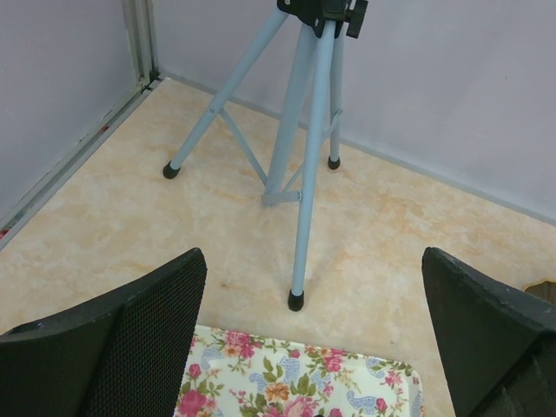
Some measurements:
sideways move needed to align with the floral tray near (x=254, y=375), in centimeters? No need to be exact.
left: 6 centimeters

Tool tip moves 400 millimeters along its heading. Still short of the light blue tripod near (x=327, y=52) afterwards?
no

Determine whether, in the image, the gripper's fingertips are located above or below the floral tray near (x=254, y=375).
above

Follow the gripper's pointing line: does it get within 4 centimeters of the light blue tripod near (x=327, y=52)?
yes

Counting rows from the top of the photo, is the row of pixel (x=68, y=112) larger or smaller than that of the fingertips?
smaller

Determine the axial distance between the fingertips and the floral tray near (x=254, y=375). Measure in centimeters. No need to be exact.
4 centimeters

